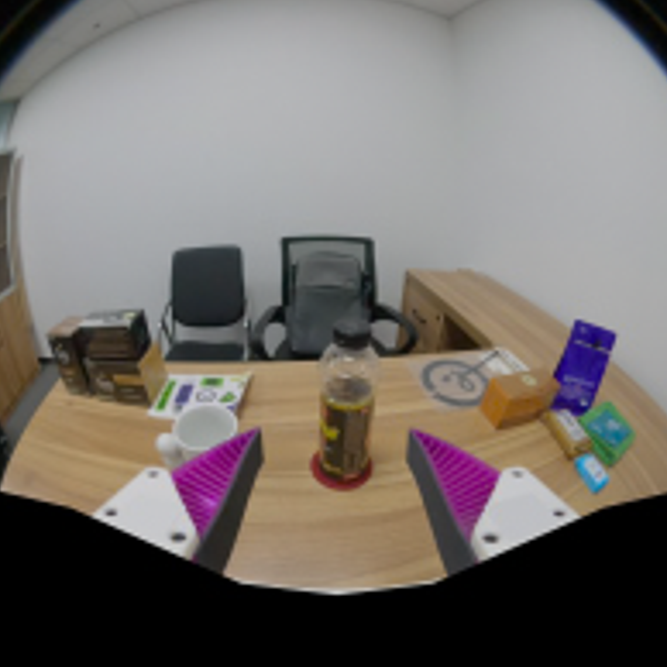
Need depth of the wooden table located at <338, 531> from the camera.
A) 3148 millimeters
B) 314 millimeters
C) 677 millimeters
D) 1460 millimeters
B

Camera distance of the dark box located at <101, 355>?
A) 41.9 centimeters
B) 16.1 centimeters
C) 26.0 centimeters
A

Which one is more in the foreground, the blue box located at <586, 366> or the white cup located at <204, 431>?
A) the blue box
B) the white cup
B

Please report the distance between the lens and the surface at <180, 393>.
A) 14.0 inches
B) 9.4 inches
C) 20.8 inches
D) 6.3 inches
C

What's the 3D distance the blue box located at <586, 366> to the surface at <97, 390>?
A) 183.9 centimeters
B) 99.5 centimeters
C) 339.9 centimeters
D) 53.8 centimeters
B

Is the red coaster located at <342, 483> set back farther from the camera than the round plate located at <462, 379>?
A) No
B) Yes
A

